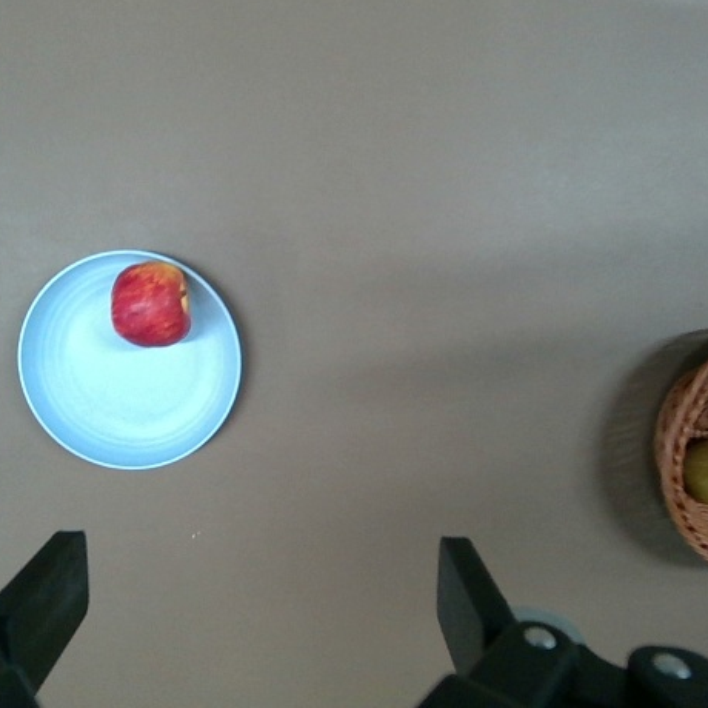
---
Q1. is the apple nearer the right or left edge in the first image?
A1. Left.

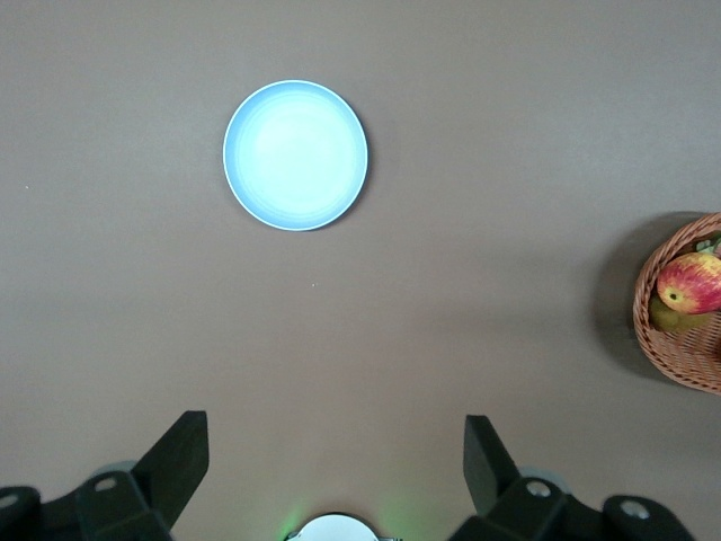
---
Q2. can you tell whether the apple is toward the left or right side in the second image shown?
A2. Right.

